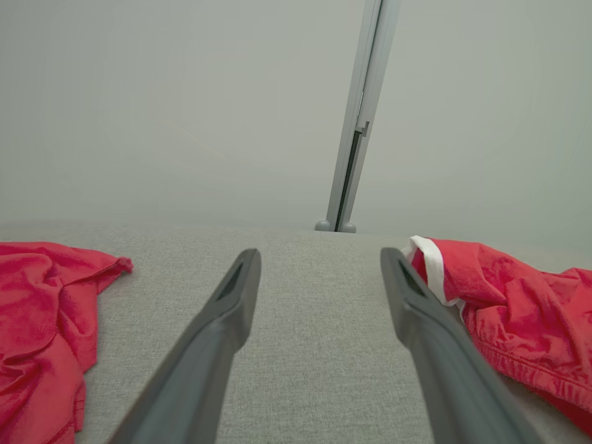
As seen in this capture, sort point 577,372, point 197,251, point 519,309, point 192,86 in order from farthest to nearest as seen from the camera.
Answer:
point 192,86
point 197,251
point 519,309
point 577,372

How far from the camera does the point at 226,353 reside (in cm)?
7.3

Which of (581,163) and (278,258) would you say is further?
(581,163)

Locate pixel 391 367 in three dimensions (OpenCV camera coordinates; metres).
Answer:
(0.079, 0.121, 0.239)

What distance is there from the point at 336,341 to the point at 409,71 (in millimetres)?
635

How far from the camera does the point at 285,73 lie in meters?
0.651

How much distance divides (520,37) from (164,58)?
0.771 metres

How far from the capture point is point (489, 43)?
639 mm

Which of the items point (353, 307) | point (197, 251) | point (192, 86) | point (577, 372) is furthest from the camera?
point (192, 86)

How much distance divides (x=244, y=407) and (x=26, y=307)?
187mm

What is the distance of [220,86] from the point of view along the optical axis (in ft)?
2.145

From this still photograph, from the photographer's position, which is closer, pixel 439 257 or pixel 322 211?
pixel 439 257

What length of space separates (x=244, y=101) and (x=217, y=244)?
0.398m

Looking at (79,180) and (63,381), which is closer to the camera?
(63,381)

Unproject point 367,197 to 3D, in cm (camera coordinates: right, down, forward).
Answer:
(18.9, -6.7, 78.8)

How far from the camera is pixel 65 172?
2.307 ft

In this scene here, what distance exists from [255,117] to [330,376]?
587 millimetres

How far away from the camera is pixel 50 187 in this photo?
0.715 metres

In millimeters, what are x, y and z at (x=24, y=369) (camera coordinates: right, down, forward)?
(-168, 91, 191)

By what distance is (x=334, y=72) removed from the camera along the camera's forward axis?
25.82 inches

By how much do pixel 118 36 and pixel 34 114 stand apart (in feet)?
0.780

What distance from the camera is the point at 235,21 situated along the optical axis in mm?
605

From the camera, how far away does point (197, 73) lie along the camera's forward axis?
0.640 m
